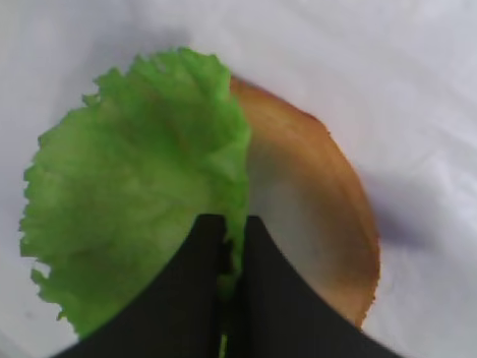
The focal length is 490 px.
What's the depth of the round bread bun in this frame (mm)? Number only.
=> 138
